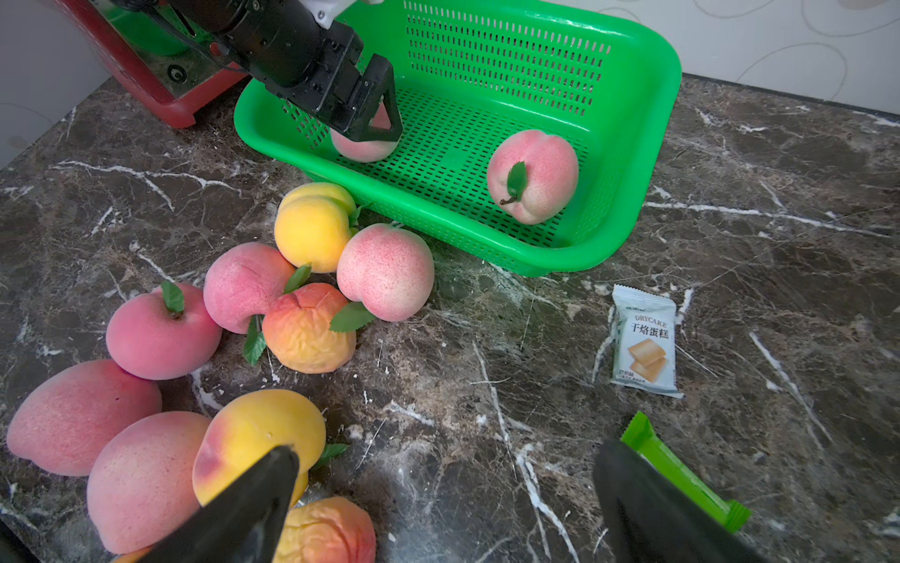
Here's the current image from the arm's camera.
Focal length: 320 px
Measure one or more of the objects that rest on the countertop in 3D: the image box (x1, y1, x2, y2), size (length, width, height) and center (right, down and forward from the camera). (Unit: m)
wrinkled orange peach: [262, 283, 356, 374]; [0.061, 0.061, 0.068]; [-0.113, 0.043, 0.273] m
white snack packet: [612, 285, 683, 398]; [0.083, 0.051, 0.017]; [0.167, 0.046, 0.275] m

